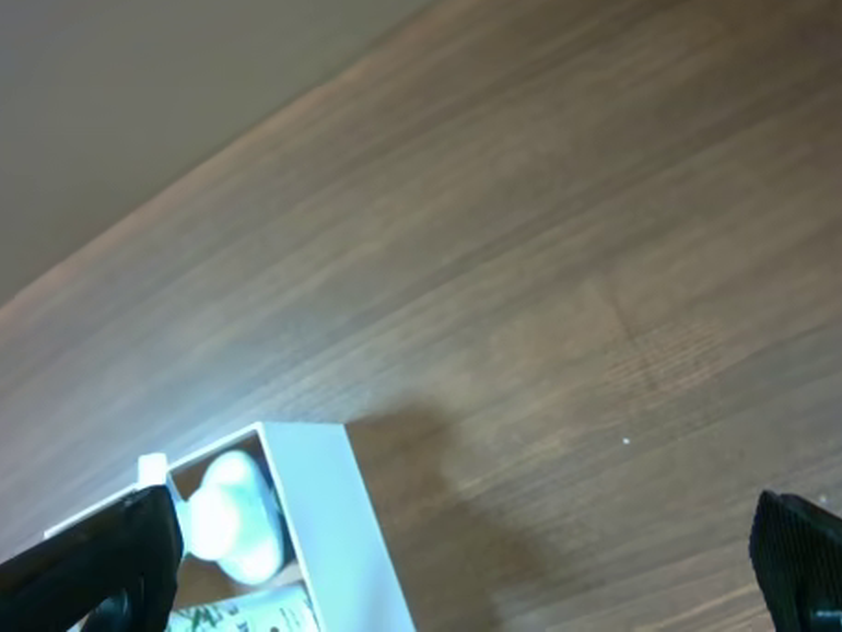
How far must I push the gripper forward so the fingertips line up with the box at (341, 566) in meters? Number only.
0.194
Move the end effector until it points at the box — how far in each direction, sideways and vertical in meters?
left: 0.088; down: 0.233
